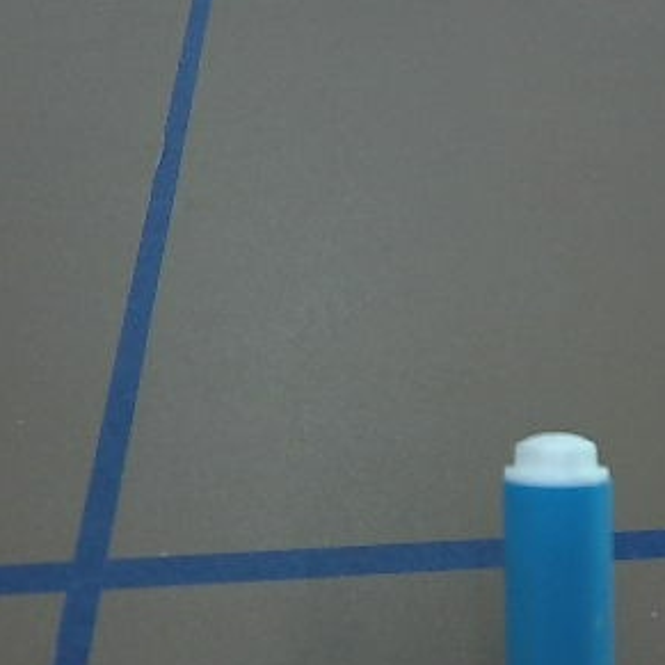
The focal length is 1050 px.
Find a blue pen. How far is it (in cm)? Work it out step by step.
Position in the image: (556, 485)
Edges: (508, 620), (611, 618)
Span in the image = √((611 - 508)² + (620 - 618)²) = 103 px
Physical span ≈ 2.1 cm
Distance from the camera = focal length · physical span / span in the image = 1050 · 2.1 / 103 = 21.4 cm
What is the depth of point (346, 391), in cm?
37.5
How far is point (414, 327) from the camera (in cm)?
40.0
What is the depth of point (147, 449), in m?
0.354
